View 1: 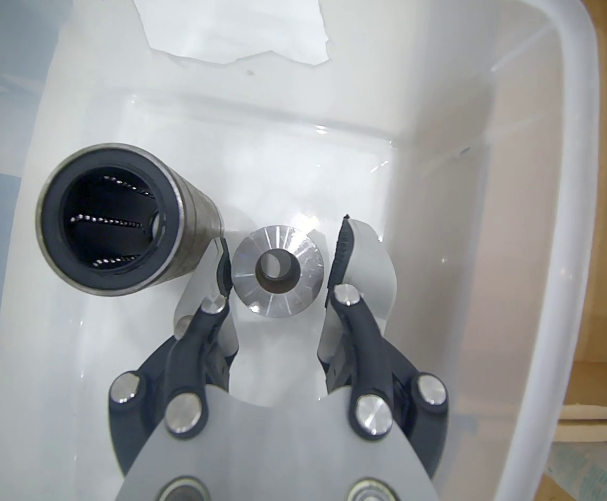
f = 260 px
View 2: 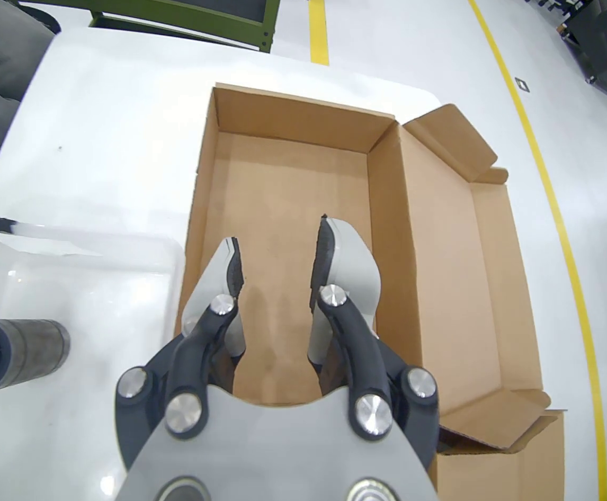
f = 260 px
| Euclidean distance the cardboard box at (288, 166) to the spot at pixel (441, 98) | 1506 millimetres |
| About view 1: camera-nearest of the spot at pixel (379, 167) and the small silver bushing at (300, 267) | the small silver bushing at (300, 267) |
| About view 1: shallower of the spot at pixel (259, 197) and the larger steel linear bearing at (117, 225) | the larger steel linear bearing at (117, 225) |
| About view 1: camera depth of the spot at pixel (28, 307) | 137 millimetres |
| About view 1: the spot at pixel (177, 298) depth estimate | 149 millimetres |
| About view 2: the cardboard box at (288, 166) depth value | 317 millimetres |
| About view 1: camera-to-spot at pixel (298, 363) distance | 159 millimetres |
